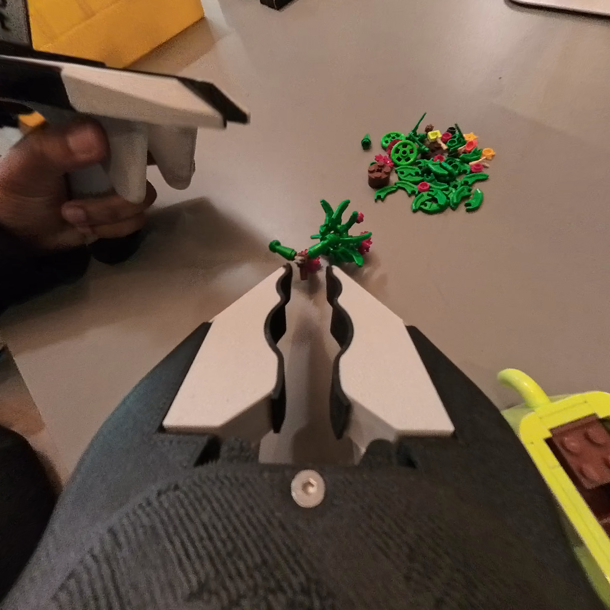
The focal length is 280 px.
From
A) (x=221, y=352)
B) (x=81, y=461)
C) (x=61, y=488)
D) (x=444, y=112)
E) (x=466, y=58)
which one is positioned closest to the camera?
(x=81, y=461)

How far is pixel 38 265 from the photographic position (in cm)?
21.1

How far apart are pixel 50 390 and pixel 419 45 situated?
418 mm

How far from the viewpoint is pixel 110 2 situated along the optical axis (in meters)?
0.30

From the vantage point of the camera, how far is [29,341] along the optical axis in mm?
206

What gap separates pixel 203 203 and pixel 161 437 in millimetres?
208

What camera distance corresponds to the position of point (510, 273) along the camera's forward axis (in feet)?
0.53

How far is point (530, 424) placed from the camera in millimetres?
98

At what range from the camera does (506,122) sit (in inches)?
8.05

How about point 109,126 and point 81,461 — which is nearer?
point 81,461

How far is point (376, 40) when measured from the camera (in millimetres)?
278

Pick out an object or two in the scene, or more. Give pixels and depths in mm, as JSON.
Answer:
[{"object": "grey table", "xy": [484, 302], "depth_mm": 158}, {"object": "yellow bin", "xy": [112, 11], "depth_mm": 305}]

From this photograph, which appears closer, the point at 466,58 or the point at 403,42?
the point at 466,58

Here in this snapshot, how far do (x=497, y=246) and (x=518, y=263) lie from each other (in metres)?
0.01

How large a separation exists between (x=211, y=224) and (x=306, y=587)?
8.57 inches

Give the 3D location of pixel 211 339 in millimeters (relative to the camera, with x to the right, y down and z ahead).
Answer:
(-29, 10, 88)

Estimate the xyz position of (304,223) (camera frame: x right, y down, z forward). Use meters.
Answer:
(0.000, -0.060, 0.204)

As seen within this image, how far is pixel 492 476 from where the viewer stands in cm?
5.6
